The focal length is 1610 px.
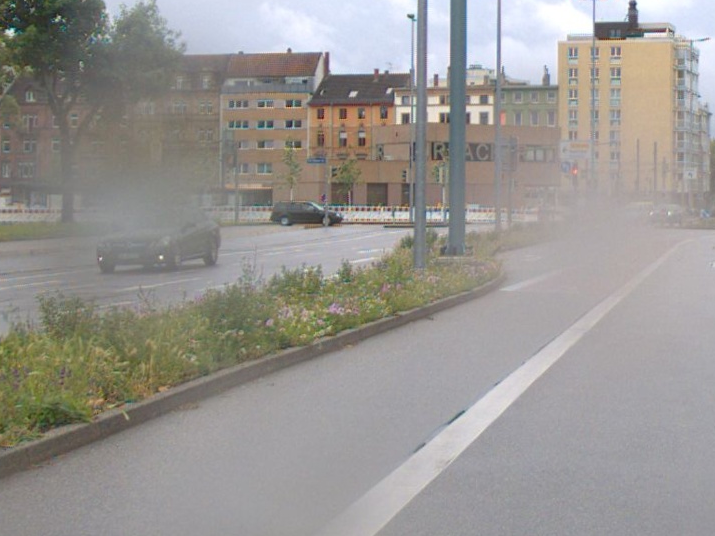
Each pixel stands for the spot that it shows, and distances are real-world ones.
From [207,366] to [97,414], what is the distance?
2.26 m

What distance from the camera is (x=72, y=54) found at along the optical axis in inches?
2773

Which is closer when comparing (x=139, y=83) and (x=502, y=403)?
(x=502, y=403)

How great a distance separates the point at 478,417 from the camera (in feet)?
36.3

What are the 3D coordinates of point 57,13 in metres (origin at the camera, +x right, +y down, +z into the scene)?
(-12.82, -10.49, 71.50)

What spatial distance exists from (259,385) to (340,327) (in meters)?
3.92

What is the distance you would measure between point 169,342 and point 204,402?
1.91 ft

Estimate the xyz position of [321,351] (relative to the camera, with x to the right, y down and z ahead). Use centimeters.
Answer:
(-31, 71, 1477)

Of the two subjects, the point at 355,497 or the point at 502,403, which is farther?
the point at 502,403

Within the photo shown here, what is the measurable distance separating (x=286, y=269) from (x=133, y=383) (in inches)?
418

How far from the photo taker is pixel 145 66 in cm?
7289

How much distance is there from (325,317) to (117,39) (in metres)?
58.4

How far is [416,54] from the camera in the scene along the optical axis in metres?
26.7

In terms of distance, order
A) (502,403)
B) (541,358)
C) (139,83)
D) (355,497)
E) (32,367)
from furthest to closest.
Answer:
1. (139,83)
2. (541,358)
3. (502,403)
4. (32,367)
5. (355,497)

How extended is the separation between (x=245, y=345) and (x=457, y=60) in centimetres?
1932

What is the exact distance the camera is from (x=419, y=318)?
19.6 metres

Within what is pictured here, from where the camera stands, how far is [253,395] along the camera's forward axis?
1190 centimetres

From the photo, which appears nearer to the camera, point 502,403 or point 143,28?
point 502,403

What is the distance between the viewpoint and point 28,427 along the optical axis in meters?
9.21

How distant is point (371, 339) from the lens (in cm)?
1656

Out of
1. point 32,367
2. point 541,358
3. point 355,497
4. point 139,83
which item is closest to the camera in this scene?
point 355,497

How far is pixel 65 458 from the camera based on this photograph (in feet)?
29.9

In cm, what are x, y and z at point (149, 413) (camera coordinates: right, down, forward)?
(-129, 87, 1051)
